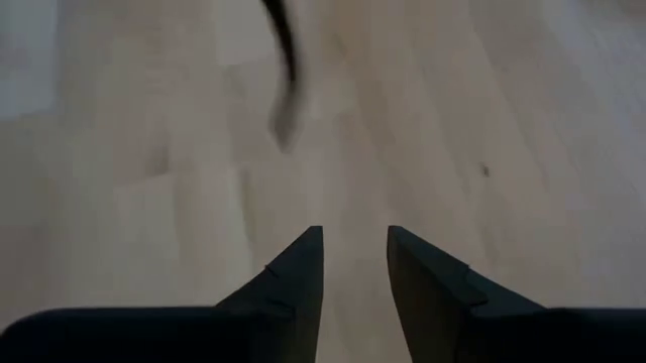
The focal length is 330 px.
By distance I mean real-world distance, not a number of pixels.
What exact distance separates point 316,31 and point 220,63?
0.231 ft

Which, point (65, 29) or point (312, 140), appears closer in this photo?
point (312, 140)

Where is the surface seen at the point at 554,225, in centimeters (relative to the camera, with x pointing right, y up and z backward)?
(12.3, -2.3, -17.5)

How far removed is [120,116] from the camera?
0.23 m

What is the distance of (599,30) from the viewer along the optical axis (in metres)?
0.20

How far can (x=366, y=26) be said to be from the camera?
0.22 meters

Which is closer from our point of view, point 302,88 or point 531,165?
point 531,165

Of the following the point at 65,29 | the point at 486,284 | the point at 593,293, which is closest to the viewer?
the point at 486,284

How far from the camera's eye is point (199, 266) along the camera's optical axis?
0.19 meters

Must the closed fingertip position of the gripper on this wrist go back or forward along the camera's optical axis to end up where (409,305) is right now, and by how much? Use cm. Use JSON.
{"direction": "back", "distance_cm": 2.5}

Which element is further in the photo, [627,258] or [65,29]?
[65,29]

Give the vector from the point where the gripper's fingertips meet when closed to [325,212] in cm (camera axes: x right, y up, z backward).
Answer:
(-1.1, 0.1, -8.3)

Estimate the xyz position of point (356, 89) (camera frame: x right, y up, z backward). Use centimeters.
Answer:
(2.0, 6.0, -21.0)

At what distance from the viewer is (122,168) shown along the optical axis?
0.22 m

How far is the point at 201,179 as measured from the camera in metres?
0.21

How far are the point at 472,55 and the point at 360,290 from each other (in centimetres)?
16.1

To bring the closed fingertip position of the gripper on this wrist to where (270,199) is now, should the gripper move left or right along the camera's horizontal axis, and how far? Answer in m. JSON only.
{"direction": "left", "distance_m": 0.044}

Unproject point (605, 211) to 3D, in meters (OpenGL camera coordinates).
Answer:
(0.149, -0.015, -0.174)

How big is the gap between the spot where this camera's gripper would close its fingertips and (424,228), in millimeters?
86

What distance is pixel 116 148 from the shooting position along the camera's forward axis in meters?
0.22

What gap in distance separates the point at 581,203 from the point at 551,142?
3.7cm

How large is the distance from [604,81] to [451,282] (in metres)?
0.20

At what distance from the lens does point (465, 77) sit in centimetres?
20.3

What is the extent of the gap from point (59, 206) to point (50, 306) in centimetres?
6.3

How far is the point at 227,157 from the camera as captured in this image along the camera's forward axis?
0.21 m

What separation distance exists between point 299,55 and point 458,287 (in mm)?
196

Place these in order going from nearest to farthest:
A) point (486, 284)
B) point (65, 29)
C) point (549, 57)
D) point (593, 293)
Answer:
point (486, 284), point (593, 293), point (549, 57), point (65, 29)
